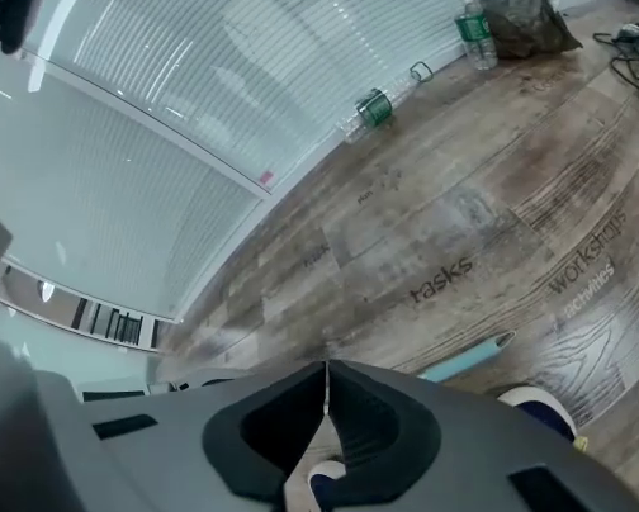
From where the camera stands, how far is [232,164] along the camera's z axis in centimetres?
58.3

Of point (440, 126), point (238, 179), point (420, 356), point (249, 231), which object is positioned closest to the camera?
point (420, 356)

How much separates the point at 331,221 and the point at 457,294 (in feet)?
1.07

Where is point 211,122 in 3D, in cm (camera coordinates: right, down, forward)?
(-32.7, -40.3, 47.4)

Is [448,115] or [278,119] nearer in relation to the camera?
[448,115]

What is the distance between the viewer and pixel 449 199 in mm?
291

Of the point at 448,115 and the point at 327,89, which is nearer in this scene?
the point at 448,115

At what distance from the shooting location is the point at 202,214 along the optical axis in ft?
2.23

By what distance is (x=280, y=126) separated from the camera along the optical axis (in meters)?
0.54

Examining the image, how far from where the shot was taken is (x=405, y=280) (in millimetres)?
295

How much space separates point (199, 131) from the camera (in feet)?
1.57

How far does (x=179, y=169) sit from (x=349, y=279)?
64.7cm

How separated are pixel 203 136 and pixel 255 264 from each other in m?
0.45

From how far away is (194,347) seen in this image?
818mm

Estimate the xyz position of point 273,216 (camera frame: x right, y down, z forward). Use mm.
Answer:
(-174, -150, 705)

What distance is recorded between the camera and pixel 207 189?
0.62 m

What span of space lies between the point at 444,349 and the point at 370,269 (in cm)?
18.3

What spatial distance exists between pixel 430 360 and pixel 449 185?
0.985 ft

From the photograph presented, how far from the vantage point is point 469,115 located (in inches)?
12.26

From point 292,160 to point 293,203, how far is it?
0.15 meters

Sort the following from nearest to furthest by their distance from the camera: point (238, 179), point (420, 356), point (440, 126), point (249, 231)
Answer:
point (420, 356) → point (440, 126) → point (238, 179) → point (249, 231)

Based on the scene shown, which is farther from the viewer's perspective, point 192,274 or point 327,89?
point 192,274

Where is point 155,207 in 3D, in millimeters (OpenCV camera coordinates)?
(-612, -188, 588)
